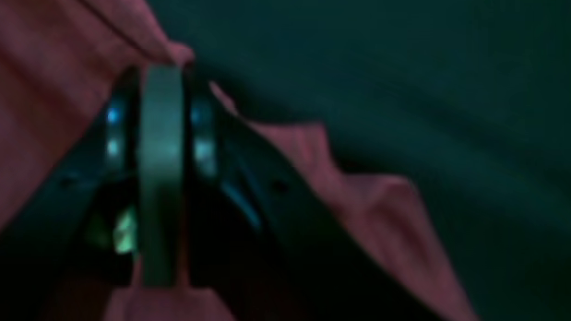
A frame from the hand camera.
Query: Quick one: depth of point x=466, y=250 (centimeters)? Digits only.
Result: 17.9
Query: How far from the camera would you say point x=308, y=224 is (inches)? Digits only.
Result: 2.9
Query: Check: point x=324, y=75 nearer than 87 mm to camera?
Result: No.
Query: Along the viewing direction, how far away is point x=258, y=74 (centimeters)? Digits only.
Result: 16.3
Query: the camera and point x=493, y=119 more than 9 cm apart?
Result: Yes.
